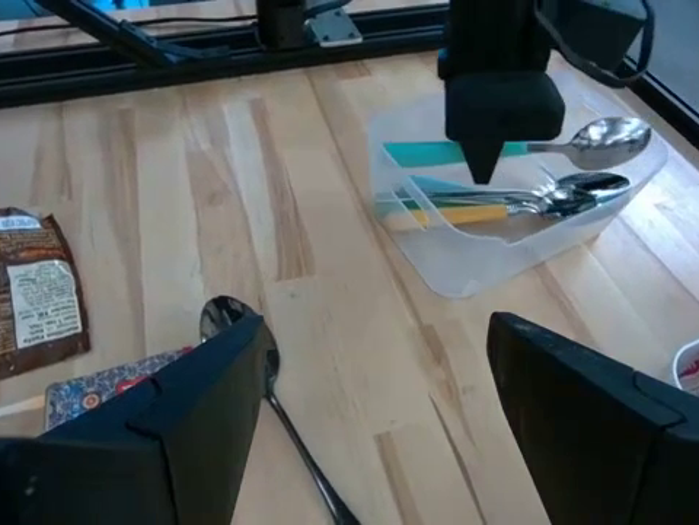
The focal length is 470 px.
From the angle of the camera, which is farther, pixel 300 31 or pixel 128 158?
pixel 300 31

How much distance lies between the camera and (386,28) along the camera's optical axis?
0.578m

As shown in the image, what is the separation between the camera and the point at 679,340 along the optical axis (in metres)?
0.344

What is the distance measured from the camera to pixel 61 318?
326mm

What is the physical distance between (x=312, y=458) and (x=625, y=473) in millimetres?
242

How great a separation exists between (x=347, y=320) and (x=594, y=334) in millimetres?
180

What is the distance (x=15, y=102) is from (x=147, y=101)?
13.2 cm

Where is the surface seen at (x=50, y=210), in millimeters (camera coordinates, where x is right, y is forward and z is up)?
(-253, 393, 44)

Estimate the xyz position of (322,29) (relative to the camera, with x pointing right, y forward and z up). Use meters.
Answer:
(-0.031, 0.536, 0.265)

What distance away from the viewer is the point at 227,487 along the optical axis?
0.267ft

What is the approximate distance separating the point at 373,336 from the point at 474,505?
4.76 inches

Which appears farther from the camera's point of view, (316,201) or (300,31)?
(300,31)

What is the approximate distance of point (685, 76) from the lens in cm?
216.4

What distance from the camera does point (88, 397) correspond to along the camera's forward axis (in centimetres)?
25.4

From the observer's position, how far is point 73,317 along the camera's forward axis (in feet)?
1.079

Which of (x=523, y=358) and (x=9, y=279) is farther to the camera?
(x=9, y=279)

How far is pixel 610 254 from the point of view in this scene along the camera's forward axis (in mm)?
391
